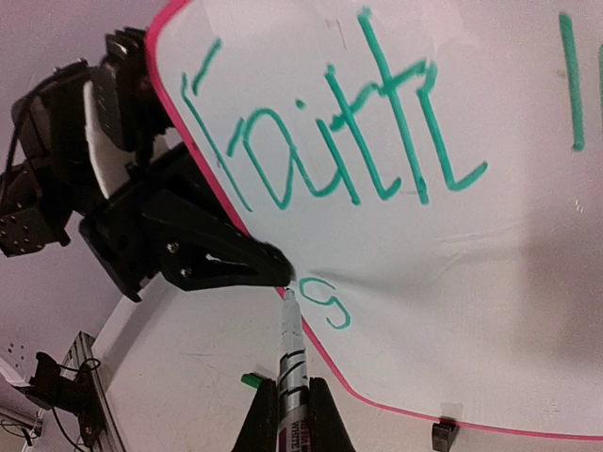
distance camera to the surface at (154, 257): 18 cm.
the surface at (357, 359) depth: 19 cm.
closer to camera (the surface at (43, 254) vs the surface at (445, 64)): The surface at (445, 64).
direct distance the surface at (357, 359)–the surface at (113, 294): 67 cm.
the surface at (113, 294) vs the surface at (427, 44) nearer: The surface at (427, 44).
